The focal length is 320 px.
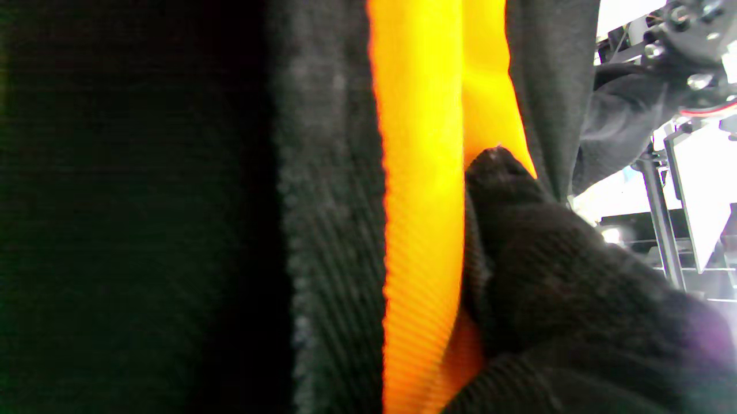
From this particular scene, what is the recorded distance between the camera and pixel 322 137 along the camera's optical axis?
0.172 ft

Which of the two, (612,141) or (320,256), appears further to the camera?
(612,141)

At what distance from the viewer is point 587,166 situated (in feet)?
0.663

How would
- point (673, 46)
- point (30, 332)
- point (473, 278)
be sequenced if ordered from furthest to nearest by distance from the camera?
point (673, 46) → point (473, 278) → point (30, 332)

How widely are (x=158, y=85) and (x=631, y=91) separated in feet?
0.784

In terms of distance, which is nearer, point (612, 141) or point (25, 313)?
point (25, 313)

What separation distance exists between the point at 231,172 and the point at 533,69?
12.8 centimetres

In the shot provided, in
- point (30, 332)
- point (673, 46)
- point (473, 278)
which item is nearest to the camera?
point (30, 332)

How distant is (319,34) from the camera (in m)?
0.050

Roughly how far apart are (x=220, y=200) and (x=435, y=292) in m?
0.042

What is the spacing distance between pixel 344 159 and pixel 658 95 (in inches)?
9.10

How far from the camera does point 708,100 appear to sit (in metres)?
0.188

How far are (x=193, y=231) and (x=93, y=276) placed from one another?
15mm

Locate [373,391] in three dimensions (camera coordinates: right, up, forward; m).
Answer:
(0.002, -0.031, 0.054)

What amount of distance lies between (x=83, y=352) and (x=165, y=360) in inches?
0.44

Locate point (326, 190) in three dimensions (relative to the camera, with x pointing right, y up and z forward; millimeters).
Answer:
(-6, 3, 53)

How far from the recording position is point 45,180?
45mm

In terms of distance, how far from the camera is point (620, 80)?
0.194 metres

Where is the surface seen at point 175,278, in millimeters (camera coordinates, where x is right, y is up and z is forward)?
(-28, -10, 48)

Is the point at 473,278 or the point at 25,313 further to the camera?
the point at 473,278

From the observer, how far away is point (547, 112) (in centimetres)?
12.9

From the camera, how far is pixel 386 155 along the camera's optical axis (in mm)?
56

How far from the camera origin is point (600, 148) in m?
0.191
